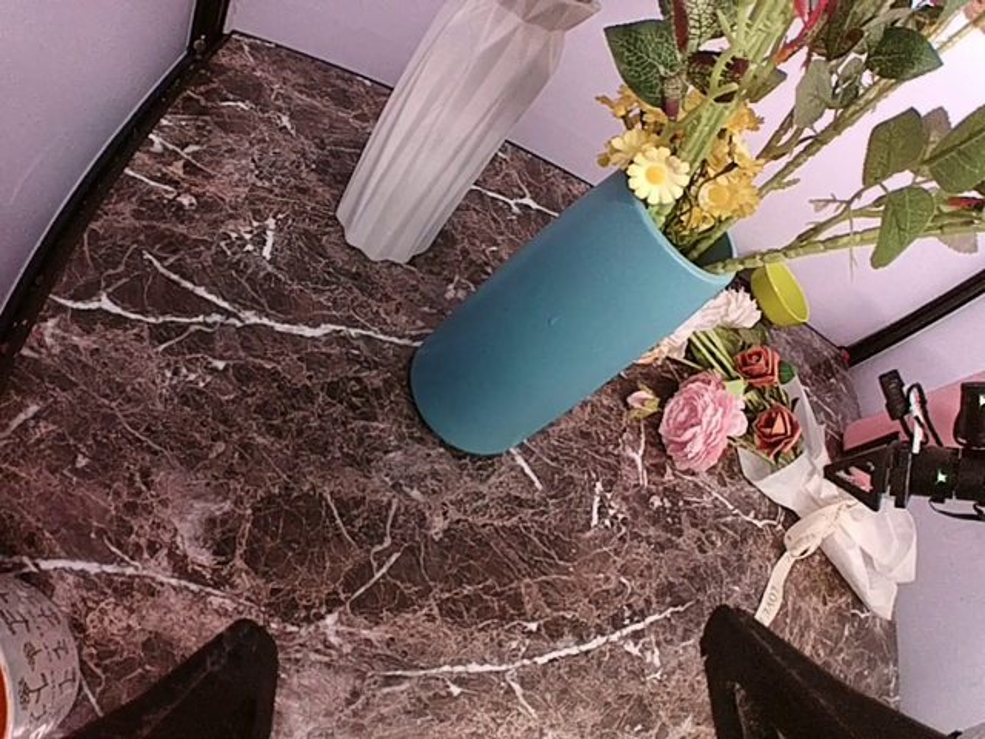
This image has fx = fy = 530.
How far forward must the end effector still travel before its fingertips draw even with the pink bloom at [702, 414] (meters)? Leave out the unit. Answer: 0.306
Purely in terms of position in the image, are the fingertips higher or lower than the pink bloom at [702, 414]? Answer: lower
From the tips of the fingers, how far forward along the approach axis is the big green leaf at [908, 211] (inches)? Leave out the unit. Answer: 2.9
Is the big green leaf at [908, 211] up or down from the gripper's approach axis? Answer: up
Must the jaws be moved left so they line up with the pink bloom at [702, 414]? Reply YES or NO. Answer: NO
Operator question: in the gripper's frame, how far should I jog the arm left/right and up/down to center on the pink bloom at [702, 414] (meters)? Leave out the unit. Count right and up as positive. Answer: (0.184, -0.116)
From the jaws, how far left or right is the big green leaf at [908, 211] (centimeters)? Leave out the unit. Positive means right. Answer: 13.6
